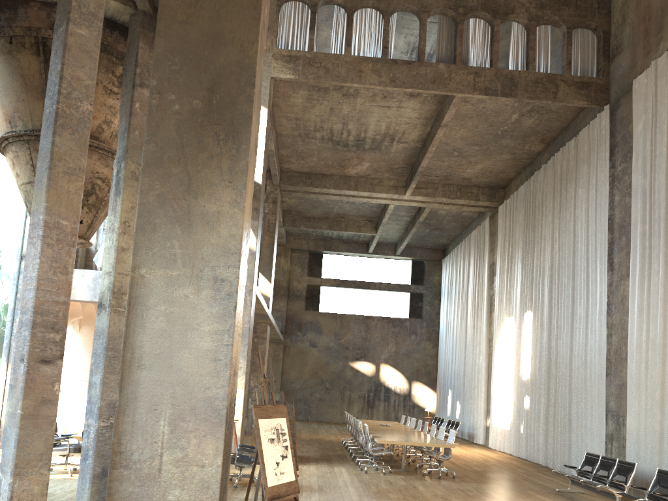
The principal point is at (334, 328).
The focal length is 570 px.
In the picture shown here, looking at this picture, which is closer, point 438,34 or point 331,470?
point 331,470

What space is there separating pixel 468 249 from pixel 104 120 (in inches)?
744

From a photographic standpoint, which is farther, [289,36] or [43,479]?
[289,36]

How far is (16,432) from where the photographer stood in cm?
484

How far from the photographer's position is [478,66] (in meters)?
13.9

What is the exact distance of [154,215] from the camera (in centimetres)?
584

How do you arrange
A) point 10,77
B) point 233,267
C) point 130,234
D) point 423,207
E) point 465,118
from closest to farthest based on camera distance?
point 233,267, point 130,234, point 10,77, point 465,118, point 423,207

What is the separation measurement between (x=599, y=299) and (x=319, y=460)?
7.47 meters

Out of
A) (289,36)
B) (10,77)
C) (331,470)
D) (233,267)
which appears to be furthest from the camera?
(289,36)

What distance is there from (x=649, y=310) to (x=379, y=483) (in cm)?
616

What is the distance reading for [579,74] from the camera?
1399cm

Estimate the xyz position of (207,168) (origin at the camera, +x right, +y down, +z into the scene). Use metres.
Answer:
(-1.31, -1.64, 5.91)

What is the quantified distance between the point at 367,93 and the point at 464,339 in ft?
40.3

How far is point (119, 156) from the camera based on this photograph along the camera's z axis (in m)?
7.10

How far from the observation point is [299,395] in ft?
95.7

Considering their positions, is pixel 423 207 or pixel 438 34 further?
pixel 423 207

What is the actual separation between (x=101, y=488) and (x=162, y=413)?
1781 millimetres

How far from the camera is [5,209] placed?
52.4m

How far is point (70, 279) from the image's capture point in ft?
17.0

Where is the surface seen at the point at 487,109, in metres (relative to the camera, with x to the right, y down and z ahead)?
(4.08, -5.79, 15.21)

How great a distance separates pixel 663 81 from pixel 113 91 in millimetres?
10077

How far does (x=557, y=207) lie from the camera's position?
1567cm

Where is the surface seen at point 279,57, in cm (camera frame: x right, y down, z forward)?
(-126, -626, 1329)
